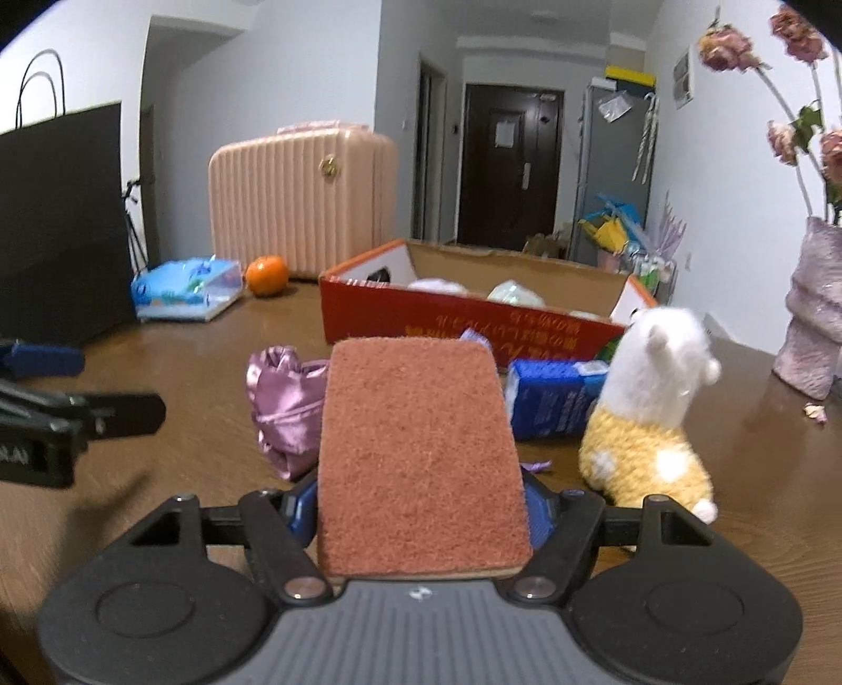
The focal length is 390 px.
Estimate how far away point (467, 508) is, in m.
0.111
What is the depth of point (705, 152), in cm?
117.8
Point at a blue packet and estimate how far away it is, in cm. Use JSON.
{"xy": [553, 401], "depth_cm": 24.7}
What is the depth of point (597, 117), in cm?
215.5
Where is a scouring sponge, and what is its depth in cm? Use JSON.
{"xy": [421, 453], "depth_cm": 12.1}
